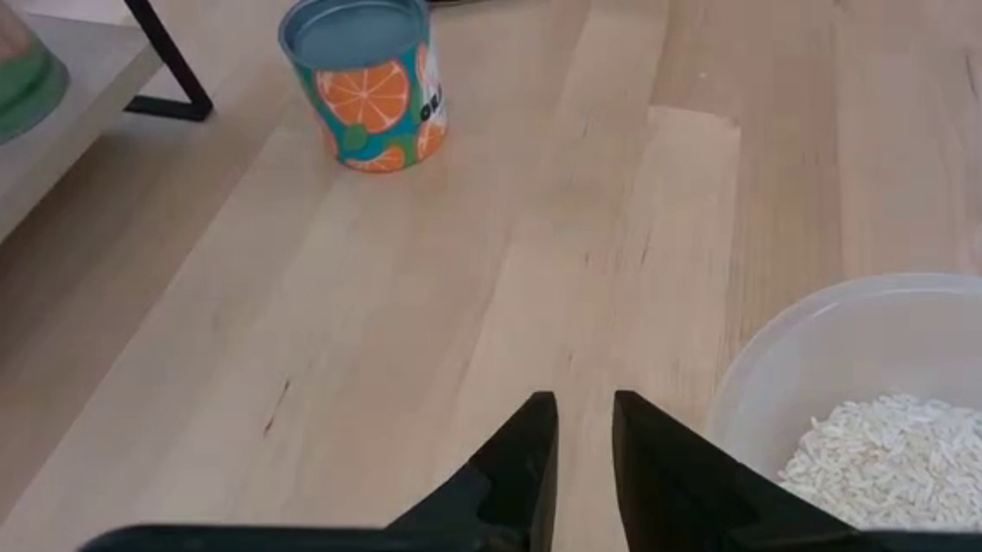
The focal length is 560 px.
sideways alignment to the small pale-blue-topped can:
9 centimetres left.
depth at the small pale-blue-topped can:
24 centimetres.
